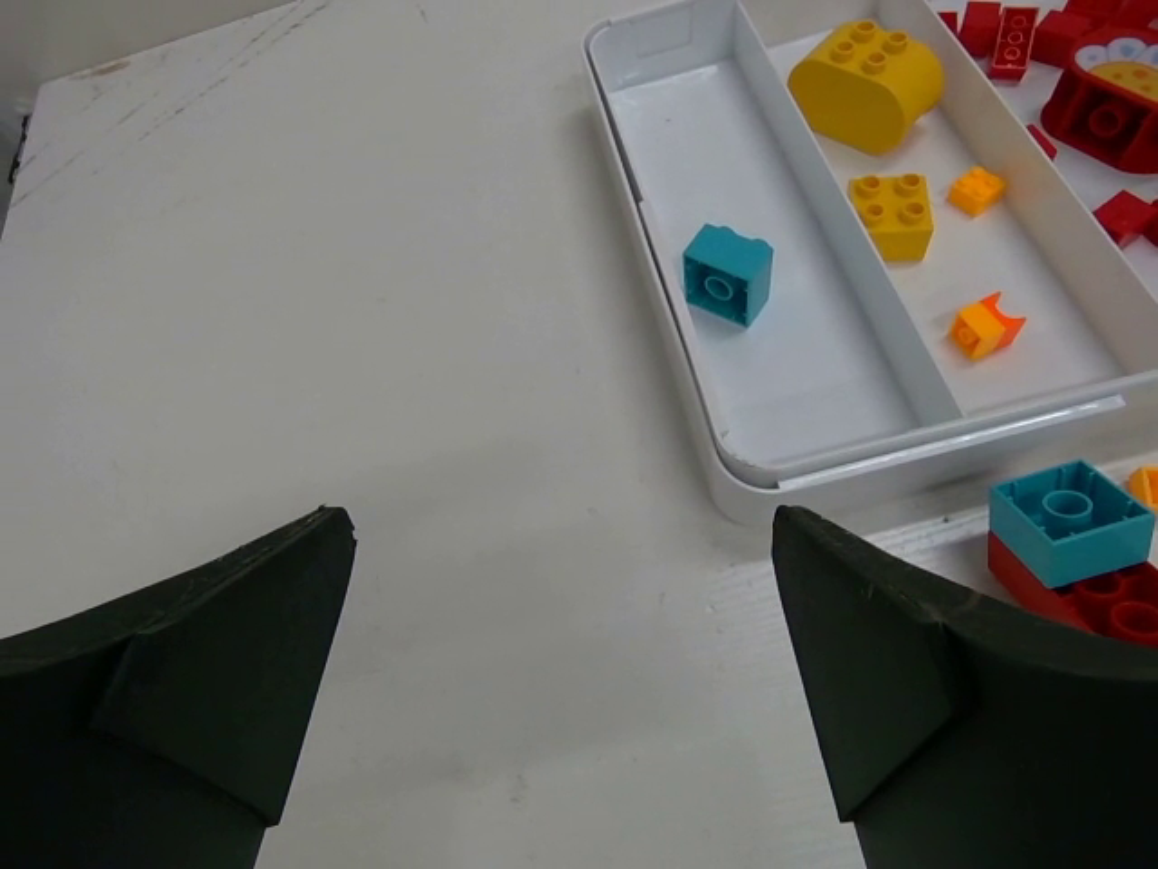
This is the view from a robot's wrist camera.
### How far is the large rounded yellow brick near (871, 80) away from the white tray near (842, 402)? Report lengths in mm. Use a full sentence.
Measured point to point, the large rounded yellow brick near (871, 80) and the white tray near (842, 402) are 148 millimeters apart.

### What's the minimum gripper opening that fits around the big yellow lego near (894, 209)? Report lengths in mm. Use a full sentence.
The big yellow lego near (894, 209) is approximately 27 millimeters in width.

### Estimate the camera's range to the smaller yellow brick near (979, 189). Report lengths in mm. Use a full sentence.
From the lens, the smaller yellow brick near (979, 189) is about 304 millimeters away.

